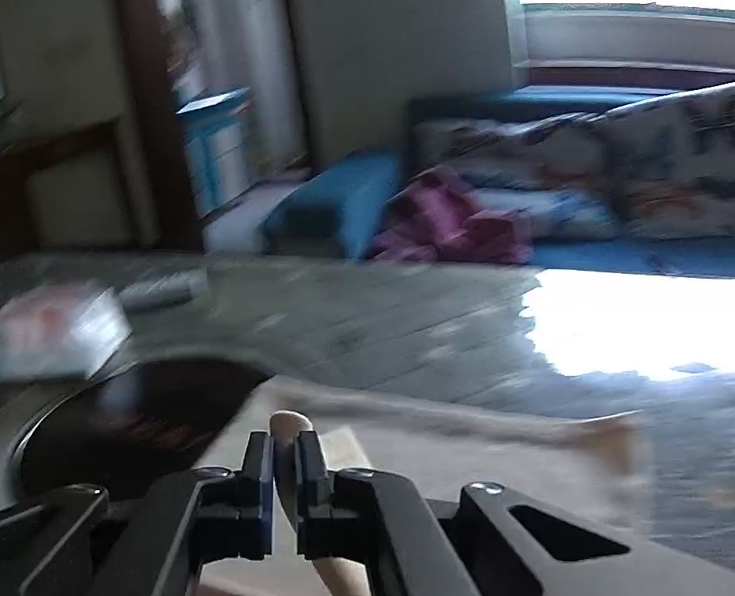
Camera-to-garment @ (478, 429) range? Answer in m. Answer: 0.39 m
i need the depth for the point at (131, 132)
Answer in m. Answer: 2.27 m
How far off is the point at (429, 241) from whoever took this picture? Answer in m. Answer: 1.47 m
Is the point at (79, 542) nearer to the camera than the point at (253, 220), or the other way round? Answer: the point at (79, 542)
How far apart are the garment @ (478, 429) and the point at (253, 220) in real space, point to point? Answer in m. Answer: 2.82 m
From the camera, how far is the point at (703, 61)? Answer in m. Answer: 2.07 m
